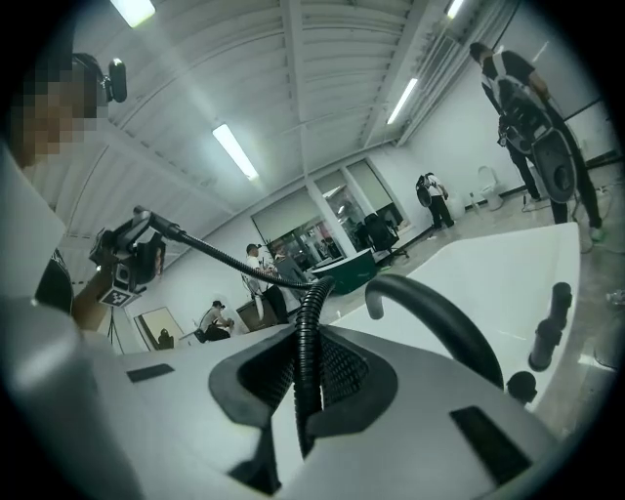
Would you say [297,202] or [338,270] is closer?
[338,270]

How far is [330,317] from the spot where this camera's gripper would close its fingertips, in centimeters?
227.6

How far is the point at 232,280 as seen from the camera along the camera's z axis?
326.5 centimetres

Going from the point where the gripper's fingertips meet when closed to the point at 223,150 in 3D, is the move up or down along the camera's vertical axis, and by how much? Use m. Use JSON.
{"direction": "up", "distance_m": 1.503}

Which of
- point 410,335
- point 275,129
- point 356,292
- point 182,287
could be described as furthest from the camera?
point 182,287

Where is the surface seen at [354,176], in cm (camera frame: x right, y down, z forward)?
(115.3, -200.4, 352.3)

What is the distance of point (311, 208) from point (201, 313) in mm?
3928

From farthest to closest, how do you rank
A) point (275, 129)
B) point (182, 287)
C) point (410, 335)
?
point (182, 287) → point (275, 129) → point (410, 335)

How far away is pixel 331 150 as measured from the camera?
2999mm

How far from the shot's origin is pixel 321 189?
3478 mm

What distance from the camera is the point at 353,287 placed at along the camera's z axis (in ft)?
8.70

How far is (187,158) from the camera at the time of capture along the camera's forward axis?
1.42 metres

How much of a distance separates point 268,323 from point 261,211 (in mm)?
2557

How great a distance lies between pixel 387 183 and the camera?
11.061 feet

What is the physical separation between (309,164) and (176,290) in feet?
15.81

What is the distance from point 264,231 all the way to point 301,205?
1.10m

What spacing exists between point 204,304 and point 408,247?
5256 millimetres

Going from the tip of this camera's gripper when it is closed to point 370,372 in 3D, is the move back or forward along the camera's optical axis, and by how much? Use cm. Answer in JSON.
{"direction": "back", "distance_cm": 3.1}

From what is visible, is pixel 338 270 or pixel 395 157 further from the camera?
pixel 395 157

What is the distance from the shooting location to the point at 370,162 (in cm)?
342.2

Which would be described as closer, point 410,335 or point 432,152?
point 410,335

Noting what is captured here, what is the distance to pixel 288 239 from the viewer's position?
346.5 centimetres

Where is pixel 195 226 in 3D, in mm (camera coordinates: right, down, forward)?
(-2619, -602, 2819)

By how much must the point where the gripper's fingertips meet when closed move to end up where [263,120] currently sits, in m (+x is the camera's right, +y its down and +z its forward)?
(-0.647, -1.859, 1.452)

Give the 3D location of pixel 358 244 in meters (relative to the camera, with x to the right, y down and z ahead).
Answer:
(1.170, -0.192, 3.492)

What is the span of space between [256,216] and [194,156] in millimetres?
2031

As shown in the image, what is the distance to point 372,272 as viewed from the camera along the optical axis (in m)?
2.70
